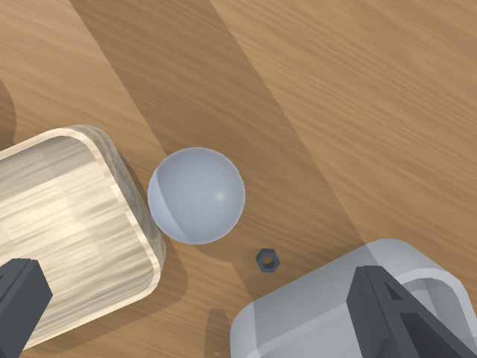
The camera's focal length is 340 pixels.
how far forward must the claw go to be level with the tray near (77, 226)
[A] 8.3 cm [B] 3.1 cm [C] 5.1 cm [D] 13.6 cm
[A]

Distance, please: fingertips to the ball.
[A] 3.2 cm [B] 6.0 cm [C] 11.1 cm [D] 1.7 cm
[B]

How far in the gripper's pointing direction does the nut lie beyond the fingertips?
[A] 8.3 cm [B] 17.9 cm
[A]

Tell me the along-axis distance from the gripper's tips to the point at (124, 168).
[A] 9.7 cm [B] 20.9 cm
[A]

